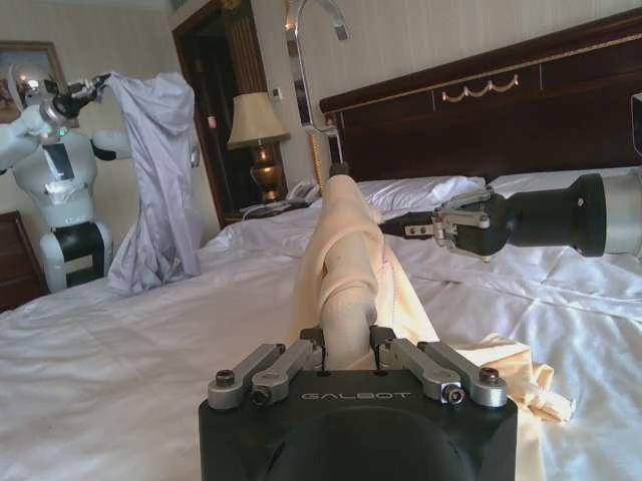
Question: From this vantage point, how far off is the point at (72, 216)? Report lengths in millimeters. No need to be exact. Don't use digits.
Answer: One thousand six hundred thirty-eight millimetres

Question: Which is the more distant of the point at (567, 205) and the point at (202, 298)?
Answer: The point at (202, 298)

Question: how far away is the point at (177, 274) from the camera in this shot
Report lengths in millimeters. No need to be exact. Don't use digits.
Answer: One thousand two hundred fifty-five millimetres

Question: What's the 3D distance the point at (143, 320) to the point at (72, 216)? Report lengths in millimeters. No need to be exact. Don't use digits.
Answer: Nine hundred twenty-one millimetres

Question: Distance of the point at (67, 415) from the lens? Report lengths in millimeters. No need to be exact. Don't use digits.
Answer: Six hundred twenty-six millimetres

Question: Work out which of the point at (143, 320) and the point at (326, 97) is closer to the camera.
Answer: The point at (143, 320)

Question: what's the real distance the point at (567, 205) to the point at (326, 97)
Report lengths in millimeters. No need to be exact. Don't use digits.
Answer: Two thousand three hundred thirty millimetres

